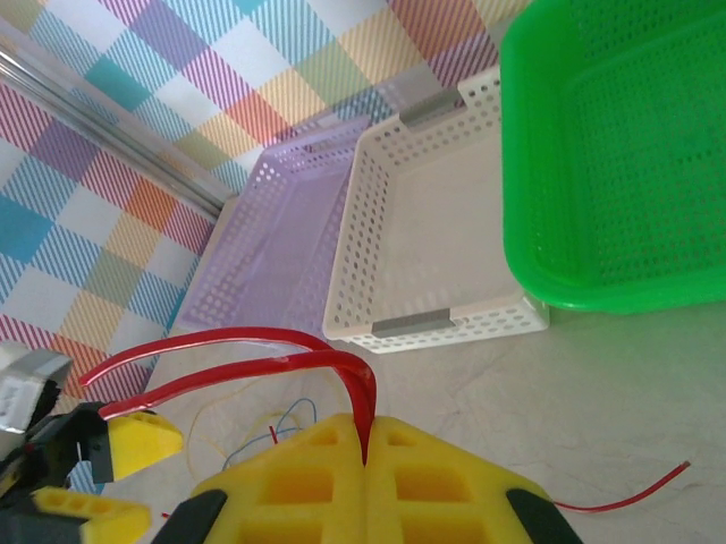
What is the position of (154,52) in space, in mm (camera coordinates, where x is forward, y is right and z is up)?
(679, -312, 340)

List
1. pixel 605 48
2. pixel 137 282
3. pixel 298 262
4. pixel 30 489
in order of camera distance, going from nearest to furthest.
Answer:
1. pixel 30 489
2. pixel 605 48
3. pixel 298 262
4. pixel 137 282

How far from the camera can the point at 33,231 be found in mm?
750

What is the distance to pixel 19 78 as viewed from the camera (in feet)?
2.457

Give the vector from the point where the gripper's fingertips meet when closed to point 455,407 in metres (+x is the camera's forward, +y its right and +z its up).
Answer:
(0.319, 0.089, -0.089)

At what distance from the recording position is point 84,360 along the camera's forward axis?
2.566 ft

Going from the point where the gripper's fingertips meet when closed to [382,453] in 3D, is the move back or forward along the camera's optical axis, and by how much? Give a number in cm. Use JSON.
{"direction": "back", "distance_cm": 1.9}

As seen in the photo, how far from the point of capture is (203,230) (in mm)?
1009

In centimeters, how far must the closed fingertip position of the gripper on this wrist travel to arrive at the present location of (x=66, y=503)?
25.3

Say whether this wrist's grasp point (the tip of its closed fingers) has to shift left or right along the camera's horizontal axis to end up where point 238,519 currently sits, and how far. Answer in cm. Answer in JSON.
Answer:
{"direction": "left", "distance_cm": 1.7}

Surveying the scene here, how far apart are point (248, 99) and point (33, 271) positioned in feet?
1.520

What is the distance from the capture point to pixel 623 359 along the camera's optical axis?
34.4 centimetres

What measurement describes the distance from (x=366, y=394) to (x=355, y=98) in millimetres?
659

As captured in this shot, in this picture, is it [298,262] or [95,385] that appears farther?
[95,385]

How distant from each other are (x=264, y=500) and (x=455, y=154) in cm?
56.0

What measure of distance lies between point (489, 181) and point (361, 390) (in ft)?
1.554

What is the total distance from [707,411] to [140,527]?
1.218ft

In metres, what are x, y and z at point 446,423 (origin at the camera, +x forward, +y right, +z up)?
(0.410, 0.082, -0.138)

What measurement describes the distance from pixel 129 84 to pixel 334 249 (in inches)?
19.61

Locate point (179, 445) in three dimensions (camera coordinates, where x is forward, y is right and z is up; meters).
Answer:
(0.367, -0.147, -0.143)

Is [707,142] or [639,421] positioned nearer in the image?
[639,421]

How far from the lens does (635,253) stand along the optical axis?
0.372m

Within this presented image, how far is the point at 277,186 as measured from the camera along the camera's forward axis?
78.9 centimetres

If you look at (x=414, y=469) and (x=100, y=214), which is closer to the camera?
(x=414, y=469)

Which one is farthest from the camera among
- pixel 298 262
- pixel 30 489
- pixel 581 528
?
pixel 298 262

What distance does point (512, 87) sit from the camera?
0.428m

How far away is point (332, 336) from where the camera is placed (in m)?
0.440
